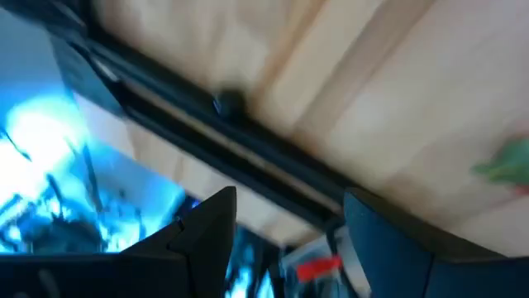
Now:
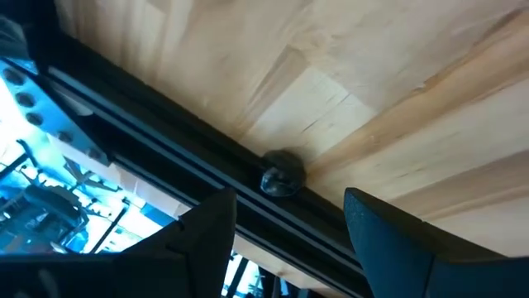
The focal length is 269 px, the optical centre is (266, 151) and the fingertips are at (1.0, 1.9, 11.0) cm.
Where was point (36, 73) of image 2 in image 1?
[88, 50]
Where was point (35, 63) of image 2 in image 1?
[87, 41]
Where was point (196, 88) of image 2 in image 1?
[176, 52]
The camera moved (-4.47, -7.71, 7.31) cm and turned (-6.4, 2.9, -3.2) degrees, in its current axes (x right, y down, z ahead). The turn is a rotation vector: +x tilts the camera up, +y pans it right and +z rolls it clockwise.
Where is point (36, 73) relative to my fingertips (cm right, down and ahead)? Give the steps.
Same point in image 1: (88, 50)
Lens distortion: small
With the camera's turn undone = (88, 50) rotated by (6.4, -2.9, 3.2) degrees = (65, -2)
Shift in y = -2 - 73 = -75 px
Pixels from centre = -2 - 151 = -153 px
Depth = (focal length × move down - pixels from centre × move ahead) / shift = (269 × (-7.71) - (-153) × 7.31) / (-75) = (-2073.99 - (-1118.43)) / (-75) = -955.56 / (-75) = 12.7 cm
Right of the camera ≈ -11.0 cm
Down from the camera ≈ -3.8 cm
From the fingertips = (right, down, depth) - fingertips = (-11.0, -3.8, 12.7) - (1.0, 1.9, 11.0) = (-12.0, -5.7, 1.7) cm
Would closing now pinch that exact spot? no
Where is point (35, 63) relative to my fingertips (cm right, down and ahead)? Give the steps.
Same point in image 1: (87, 41)
Lens distortion: small
With the camera's turn undone = (87, 41) rotated by (6.4, -2.9, 3.2) degrees = (63, -12)
Shift in y = -12 - 63 = -75 px
Pixels from centre = -12 - 151 = -163 px
Depth = (focal length × move down - pixels from centre × move ahead) / shift = (269 × (-7.71) - (-163) × 7.31) / (-75) = (-2073.99 - (-1191.53)) / (-75) = -882.46 / (-75) = 11.8 cm
Right of the camera ≈ -10.3 cm
Down from the camera ≈ -3.9 cm
From the fingertips = (right, down, depth) - fingertips = (-10.3, -3.9, 11.8) - (1.0, 1.9, 11.0) = (-11.3, -5.8, 0.8) cm
Would closing now pinch that exact spot? no
